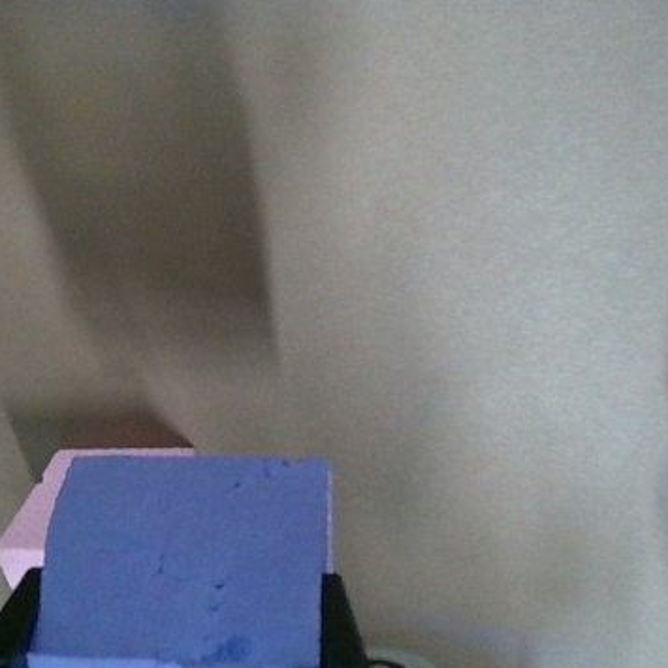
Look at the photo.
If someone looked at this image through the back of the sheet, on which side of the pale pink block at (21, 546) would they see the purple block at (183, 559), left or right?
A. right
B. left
B
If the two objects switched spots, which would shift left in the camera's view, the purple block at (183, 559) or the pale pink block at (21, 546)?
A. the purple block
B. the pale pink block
A
